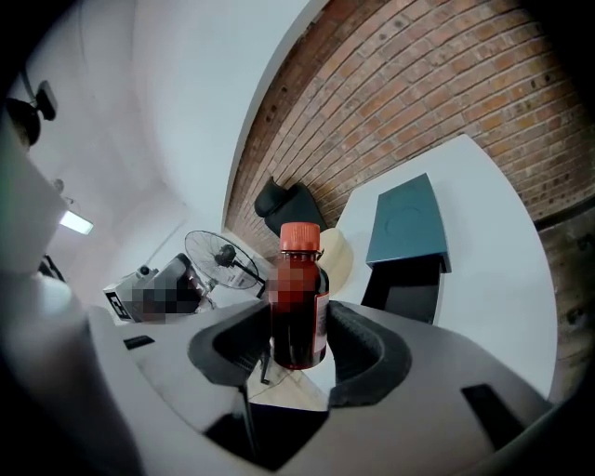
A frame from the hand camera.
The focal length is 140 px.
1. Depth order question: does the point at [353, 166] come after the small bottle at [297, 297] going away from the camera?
yes
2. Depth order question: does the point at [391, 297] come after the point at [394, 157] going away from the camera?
no
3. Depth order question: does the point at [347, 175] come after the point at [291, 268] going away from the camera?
yes
